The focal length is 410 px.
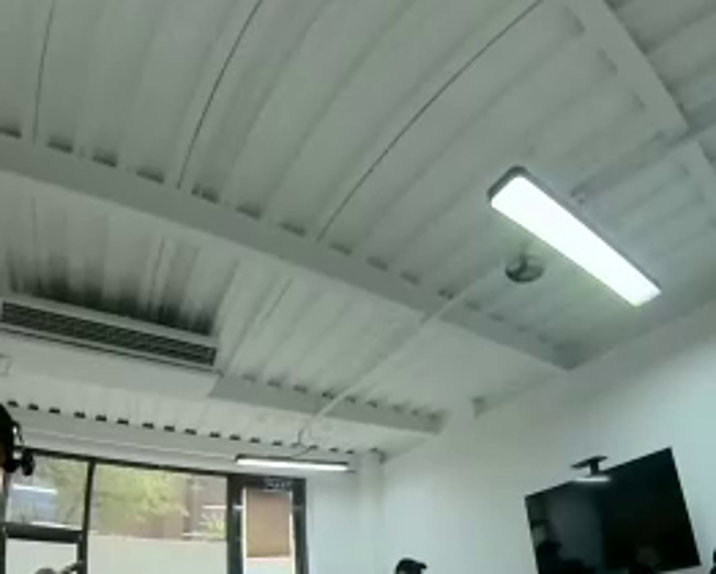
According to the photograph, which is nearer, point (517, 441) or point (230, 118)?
point (230, 118)

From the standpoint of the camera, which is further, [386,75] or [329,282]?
[329,282]

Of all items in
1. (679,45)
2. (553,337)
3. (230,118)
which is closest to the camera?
(679,45)

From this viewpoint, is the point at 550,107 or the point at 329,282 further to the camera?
the point at 329,282

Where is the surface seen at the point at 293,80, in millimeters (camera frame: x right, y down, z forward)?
(-350, -964, 2110)

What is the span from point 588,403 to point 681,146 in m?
2.251

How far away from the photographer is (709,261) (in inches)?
88.48

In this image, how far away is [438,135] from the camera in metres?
2.187

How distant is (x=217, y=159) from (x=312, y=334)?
5.141 feet

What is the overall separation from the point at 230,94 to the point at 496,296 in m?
2.050

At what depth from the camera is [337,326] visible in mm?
3451

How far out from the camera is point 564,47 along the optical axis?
1.713 m

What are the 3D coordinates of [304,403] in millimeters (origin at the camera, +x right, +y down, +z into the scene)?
(-579, 1142, 4388)

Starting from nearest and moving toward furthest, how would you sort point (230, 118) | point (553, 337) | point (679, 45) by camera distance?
1. point (679, 45)
2. point (230, 118)
3. point (553, 337)

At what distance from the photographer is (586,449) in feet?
9.361

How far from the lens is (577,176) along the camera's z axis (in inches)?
85.20

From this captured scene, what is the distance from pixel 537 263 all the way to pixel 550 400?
150.8 centimetres

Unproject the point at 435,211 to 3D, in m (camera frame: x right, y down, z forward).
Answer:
(0.437, -0.451, 2.540)

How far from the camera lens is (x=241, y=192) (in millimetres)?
2626

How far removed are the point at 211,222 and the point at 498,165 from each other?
1.618 m

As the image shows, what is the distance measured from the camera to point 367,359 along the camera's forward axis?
148.38 inches

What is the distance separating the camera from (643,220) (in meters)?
2.193

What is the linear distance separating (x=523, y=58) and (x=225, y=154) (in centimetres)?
156.4
